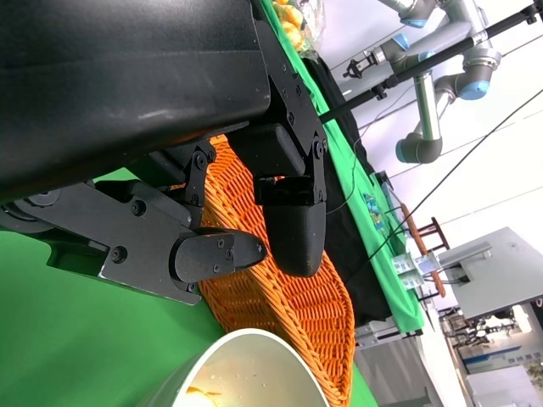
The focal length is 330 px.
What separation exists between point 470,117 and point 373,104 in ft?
1.724

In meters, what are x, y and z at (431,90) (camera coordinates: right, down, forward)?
(0.612, -0.452, 1.316)

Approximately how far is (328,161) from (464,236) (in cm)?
148.4

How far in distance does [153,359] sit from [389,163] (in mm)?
1911

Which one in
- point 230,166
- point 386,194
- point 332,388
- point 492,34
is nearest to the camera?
point 332,388

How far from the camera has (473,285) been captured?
1305mm

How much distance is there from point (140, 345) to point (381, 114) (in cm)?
187.0

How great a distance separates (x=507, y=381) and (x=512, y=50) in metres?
6.149

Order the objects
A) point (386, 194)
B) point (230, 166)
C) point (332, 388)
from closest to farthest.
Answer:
point (332, 388), point (230, 166), point (386, 194)

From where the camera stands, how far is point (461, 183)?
1887 millimetres

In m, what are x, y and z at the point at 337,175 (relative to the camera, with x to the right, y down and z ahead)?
(0.164, -0.079, 0.921)

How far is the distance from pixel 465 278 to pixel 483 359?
5582mm

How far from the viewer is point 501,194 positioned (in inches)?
73.62

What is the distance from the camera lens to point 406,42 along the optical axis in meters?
1.321

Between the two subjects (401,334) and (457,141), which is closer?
(401,334)

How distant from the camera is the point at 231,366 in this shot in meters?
0.260

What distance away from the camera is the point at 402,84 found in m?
1.800

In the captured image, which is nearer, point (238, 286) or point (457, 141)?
point (238, 286)

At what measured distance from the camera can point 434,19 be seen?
4.979 ft

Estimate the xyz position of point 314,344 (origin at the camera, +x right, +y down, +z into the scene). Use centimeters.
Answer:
(4.6, 17.4, 41.2)

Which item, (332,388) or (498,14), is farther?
(498,14)

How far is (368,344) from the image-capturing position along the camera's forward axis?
3.369 ft

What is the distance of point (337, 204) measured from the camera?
939 millimetres
